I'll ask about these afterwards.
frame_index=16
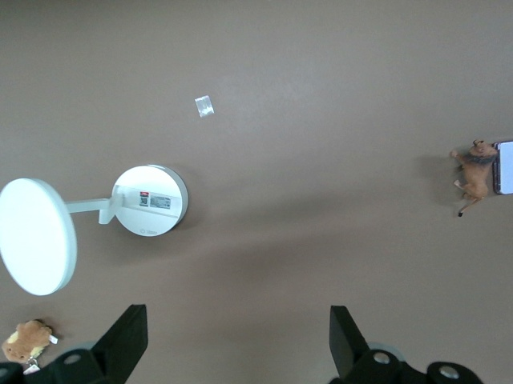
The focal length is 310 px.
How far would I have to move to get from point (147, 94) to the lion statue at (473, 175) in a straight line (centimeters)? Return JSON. {"result_cm": 54}
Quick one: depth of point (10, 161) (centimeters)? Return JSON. {"result_cm": 53}
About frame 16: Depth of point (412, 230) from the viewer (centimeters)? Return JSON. {"result_cm": 53}
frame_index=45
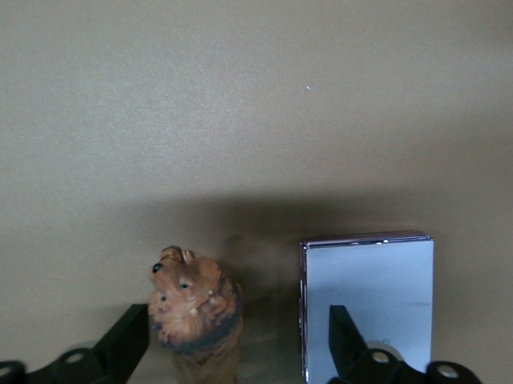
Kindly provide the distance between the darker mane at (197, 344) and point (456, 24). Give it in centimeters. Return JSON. {"result_cm": 21}
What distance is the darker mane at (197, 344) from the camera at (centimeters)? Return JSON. {"result_cm": 11}
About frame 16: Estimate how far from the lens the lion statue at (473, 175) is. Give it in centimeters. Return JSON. {"result_cm": 48}
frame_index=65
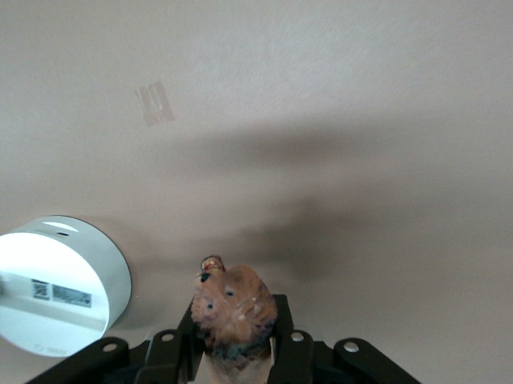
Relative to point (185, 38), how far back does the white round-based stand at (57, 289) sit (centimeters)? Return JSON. {"result_cm": 4}
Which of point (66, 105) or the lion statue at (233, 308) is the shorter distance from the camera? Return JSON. {"result": "lion statue at (233, 308)"}
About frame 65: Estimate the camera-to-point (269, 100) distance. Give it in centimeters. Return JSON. {"result_cm": 22}
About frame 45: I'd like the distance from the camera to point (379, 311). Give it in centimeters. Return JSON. {"result_cm": 17}
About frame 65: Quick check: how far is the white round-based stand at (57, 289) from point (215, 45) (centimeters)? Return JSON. {"result_cm": 23}
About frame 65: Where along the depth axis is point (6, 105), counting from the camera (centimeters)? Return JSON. {"result_cm": 24}
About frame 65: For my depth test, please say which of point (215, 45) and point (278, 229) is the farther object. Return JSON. {"result": "point (278, 229)"}
